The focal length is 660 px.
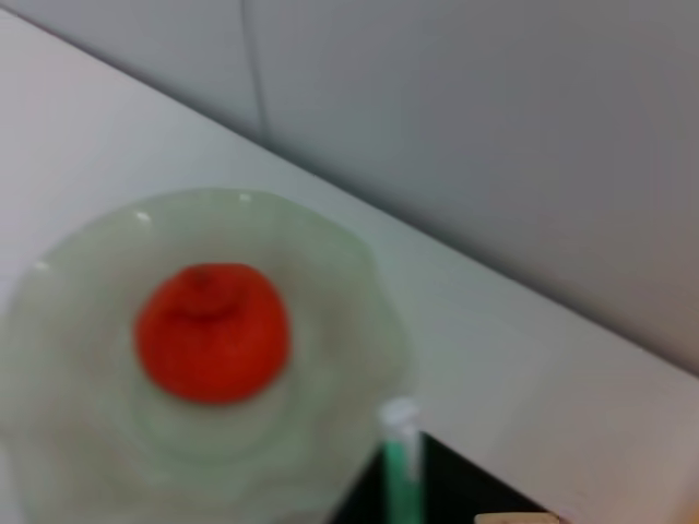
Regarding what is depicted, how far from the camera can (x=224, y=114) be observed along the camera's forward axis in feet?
1.734

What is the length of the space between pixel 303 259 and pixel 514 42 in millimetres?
167

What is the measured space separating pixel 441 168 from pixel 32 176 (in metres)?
0.295

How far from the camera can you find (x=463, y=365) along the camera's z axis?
393mm

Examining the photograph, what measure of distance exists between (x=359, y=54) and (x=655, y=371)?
0.258 m

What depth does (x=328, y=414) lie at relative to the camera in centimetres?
36.9

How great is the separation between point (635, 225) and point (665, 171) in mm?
42

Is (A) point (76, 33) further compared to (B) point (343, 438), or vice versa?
(A) point (76, 33)

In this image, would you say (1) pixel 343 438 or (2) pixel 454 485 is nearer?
(2) pixel 454 485

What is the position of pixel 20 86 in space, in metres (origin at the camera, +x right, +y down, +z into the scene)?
(-0.274, -0.144, 0.543)

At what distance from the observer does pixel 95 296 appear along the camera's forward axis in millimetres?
384

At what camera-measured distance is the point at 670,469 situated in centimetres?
35.6

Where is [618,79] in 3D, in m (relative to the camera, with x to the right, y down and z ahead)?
(0.125, -0.088, 0.318)

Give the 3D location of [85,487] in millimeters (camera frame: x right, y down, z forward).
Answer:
(-142, 117, 349)

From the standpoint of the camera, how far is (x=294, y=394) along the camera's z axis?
0.378m

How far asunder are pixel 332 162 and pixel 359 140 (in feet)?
0.134

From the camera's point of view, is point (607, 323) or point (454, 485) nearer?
point (454, 485)

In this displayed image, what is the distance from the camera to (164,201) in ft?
1.304

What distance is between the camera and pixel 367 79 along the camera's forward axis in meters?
0.413

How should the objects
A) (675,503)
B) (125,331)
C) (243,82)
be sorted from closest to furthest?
1. (675,503)
2. (125,331)
3. (243,82)

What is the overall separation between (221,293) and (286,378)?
0.236 feet

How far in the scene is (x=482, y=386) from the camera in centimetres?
38.4

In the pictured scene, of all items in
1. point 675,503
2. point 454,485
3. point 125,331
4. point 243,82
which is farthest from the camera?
point 243,82
